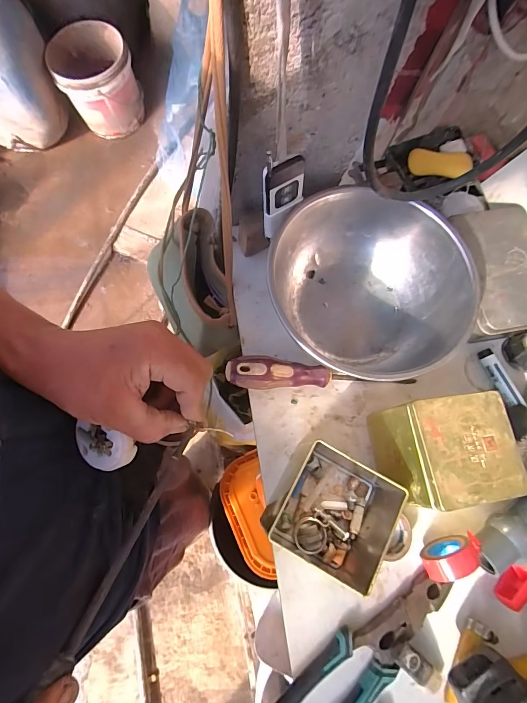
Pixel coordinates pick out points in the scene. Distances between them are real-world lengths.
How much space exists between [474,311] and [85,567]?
0.384 meters

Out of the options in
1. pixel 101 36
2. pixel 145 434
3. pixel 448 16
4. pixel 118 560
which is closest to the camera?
pixel 118 560

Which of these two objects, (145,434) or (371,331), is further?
(371,331)

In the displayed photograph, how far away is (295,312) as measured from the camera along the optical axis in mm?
409

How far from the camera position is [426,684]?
0.305 meters

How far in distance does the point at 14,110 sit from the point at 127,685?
207.9 cm

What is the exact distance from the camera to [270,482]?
0.348 m

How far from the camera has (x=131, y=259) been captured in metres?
1.482

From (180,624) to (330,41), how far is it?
1450 mm

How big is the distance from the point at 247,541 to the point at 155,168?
1.474m

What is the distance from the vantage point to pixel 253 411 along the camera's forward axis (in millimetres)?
373

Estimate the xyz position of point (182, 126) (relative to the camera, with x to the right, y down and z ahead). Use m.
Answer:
(-0.363, -1.003, 1.610)

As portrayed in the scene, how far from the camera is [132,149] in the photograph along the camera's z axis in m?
1.635

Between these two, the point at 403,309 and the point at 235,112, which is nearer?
the point at 235,112

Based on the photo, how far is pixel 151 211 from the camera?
58.43 inches

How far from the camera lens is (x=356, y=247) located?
0.421 meters

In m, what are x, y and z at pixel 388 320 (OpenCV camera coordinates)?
(0.143, -0.036, 0.415)

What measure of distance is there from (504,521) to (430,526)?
6.6 centimetres

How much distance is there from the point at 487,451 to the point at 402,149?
412 mm

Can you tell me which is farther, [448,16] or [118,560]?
[448,16]

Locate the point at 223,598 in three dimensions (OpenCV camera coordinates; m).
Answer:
(-0.130, 0.801, 1.175)

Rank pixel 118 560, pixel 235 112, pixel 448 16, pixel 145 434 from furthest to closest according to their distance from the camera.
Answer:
pixel 448 16, pixel 235 112, pixel 145 434, pixel 118 560

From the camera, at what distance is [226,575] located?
3.917 ft
